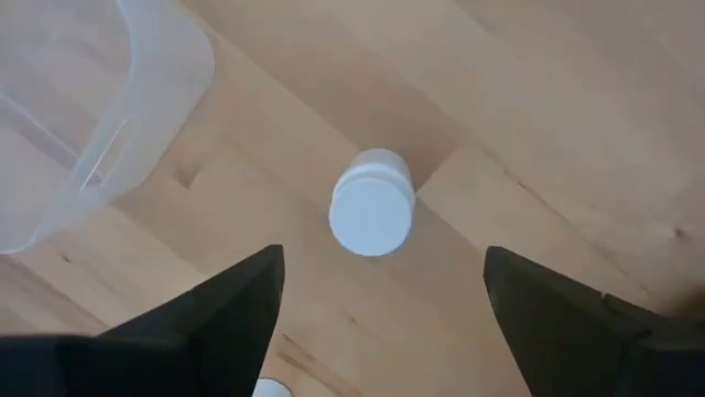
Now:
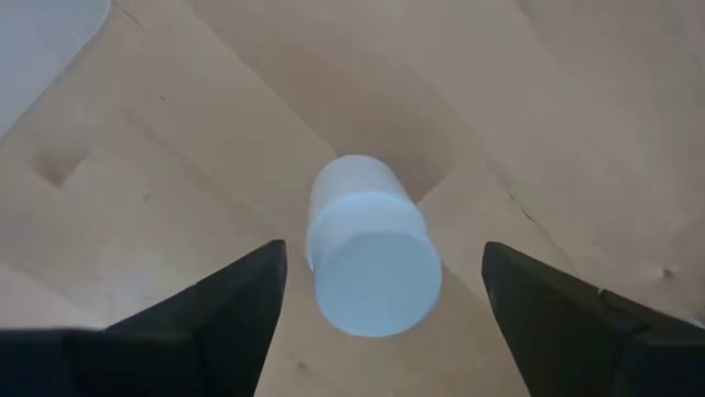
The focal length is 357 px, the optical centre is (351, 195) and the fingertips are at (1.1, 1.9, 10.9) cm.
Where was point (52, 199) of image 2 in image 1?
[184, 198]
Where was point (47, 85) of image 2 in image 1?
[182, 124]
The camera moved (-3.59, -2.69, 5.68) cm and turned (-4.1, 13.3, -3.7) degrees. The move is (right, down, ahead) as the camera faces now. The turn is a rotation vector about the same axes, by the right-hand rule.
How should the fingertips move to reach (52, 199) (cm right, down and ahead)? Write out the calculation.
Match in image 1: (184, 198)
Lens distortion: small
Corrected for the turn = (184, 198) rotated by (4.1, -13.3, 3.7) degrees = (69, 155)
Disparity in y = 155 - 199 = -44 px
Pixels from centre = 155 - 195 = -40 px
Depth = (focal length × move down - pixels from centre × move ahead) / disparity = (357 × (-2.69) - (-40) × 5.68) / (-44) = (-960.33 - (-227.2)) / (-44) = -733.13 / (-44) = 16.7 cm
Right of the camera ≈ -14.2 cm
Down from the camera ≈ 0.2 cm
Offset = (right, down, depth) - fingertips = (-14.2, 0.2, 16.7) - (1.1, 1.9, 10.9) = (-15.3, -1.7, 5.8) cm
Would the fingertips close on that exact spot? no
